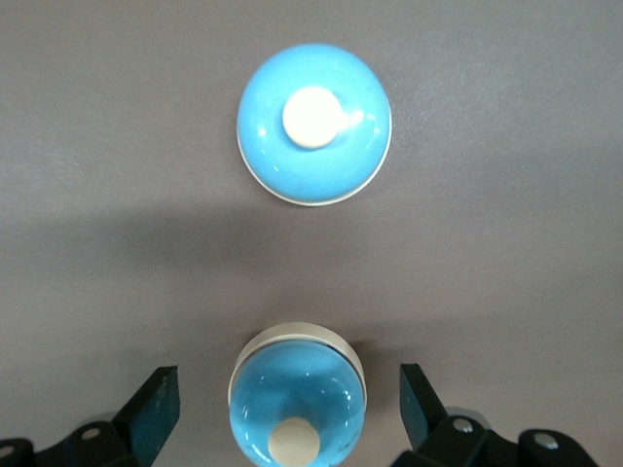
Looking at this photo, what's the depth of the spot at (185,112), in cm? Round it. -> It's roughly 16 cm from the lens.
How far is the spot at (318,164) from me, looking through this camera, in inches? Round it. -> Roughly 5 in from the viewpoint.
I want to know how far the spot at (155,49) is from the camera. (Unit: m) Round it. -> About 0.16 m from the camera.
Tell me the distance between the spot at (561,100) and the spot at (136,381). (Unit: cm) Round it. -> They're about 24 cm apart.
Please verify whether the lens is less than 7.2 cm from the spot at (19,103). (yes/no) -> No
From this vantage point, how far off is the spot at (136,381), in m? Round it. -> I'd estimate 0.18 m.
